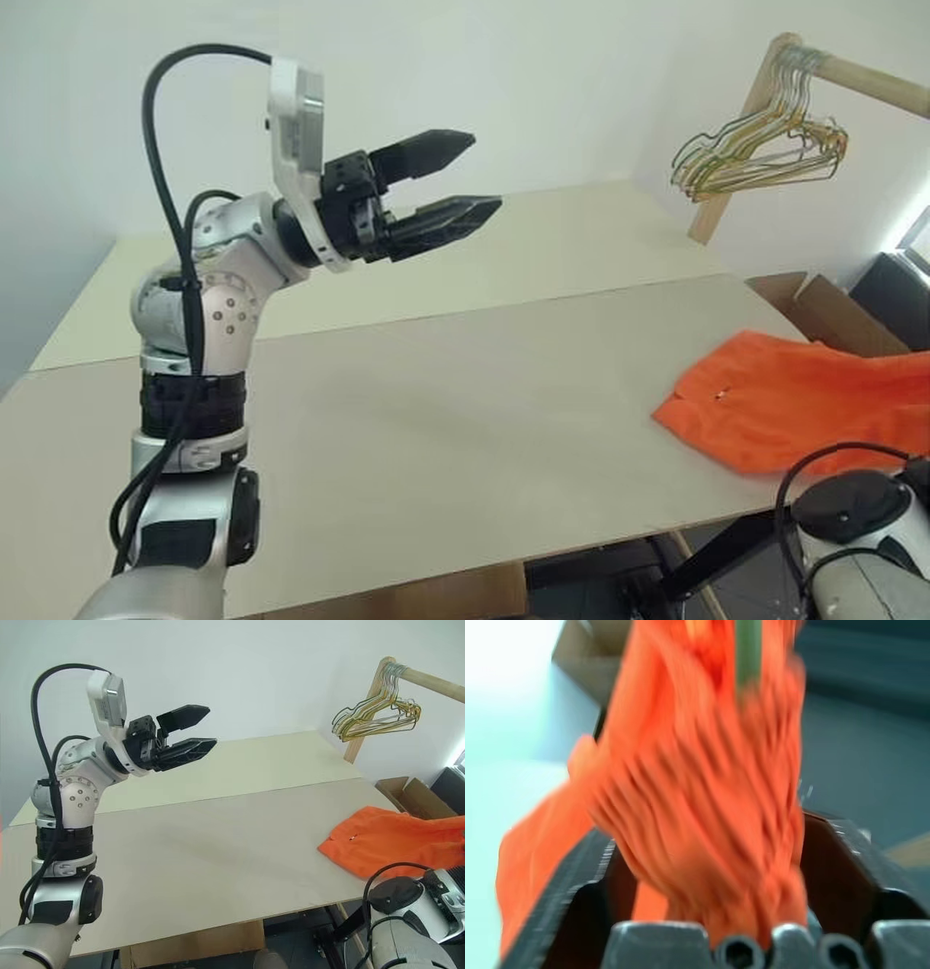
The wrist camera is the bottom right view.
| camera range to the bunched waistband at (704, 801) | 5.8cm |
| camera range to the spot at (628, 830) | 6.4cm |
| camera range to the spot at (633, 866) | 6.6cm |
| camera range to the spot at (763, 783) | 6.1cm |
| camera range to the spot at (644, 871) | 6.6cm |
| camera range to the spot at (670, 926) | 5.6cm |
